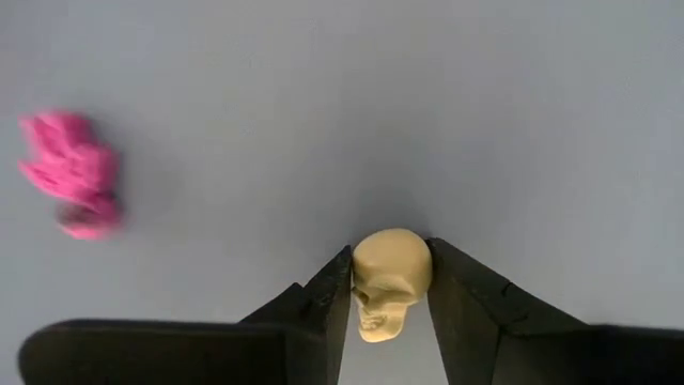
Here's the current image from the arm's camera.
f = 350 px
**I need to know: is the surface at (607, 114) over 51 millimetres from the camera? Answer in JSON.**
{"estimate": true}

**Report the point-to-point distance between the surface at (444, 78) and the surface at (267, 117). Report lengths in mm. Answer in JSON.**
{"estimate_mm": 54}

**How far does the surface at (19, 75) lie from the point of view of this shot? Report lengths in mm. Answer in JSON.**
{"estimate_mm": 100}

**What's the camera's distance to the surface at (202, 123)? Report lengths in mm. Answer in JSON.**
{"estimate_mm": 105}

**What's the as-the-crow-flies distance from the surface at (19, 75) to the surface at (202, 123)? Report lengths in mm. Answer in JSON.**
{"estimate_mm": 54}

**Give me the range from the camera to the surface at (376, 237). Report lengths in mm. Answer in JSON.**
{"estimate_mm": 98}

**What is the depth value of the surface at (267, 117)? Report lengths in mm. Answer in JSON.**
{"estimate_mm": 105}

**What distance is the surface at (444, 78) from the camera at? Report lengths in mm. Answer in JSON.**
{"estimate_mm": 103}

